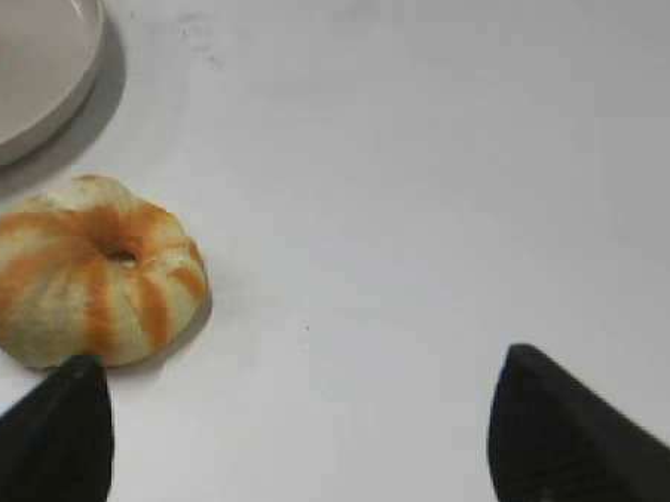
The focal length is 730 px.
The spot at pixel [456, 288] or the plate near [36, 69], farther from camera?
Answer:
The plate near [36, 69].
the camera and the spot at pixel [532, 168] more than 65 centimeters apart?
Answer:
No.
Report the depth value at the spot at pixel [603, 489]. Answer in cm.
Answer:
Around 8.4 centimeters.
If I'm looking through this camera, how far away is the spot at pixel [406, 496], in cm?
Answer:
Around 31.3 centimeters.
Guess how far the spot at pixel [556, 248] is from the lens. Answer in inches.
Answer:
Around 15.2 inches.
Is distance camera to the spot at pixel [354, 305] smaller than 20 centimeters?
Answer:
No.
